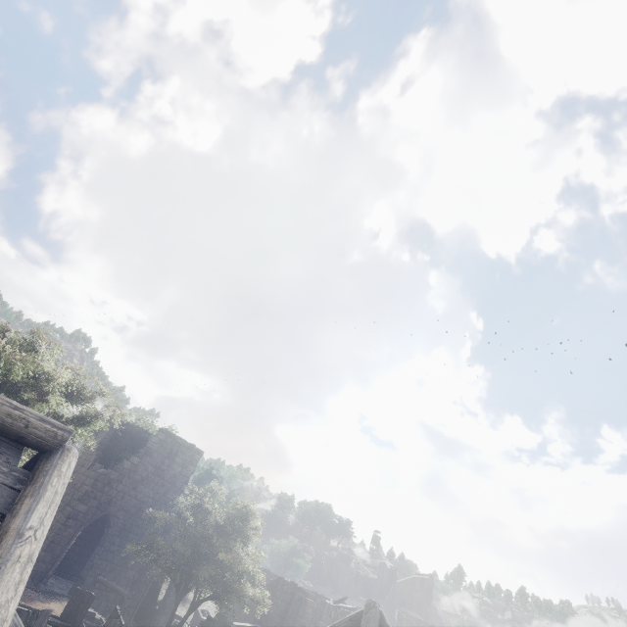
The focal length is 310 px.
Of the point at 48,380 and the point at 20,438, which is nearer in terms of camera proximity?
the point at 20,438

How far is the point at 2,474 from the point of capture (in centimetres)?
396

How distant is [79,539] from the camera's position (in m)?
22.7

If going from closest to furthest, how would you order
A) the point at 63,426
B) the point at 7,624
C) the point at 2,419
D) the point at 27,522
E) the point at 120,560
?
the point at 7,624 < the point at 27,522 < the point at 2,419 < the point at 63,426 < the point at 120,560

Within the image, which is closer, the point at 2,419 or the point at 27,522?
the point at 27,522

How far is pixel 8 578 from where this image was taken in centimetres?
295

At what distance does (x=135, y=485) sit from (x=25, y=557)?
22149 mm

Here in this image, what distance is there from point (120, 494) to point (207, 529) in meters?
8.39

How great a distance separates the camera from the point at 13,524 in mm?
3443

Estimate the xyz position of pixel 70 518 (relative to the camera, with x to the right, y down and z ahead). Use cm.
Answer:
(-1427, 1203, 1838)

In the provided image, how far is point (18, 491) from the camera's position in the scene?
13.0 feet

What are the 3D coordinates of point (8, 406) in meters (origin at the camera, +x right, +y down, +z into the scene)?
(-4.36, 1.32, 4.48)

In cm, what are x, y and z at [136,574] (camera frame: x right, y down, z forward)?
(-1140, 1684, 2022)

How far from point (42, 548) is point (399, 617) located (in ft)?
195

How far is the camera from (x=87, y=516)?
19000 millimetres

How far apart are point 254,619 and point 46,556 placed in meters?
15.9

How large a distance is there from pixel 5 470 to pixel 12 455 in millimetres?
348

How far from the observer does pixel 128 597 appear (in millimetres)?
14055

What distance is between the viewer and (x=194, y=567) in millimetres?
15602

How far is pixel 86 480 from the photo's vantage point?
796 inches

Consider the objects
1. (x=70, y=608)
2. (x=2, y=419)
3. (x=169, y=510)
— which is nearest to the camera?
(x=2, y=419)

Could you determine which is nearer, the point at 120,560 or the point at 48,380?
the point at 48,380

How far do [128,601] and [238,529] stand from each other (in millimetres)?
5443
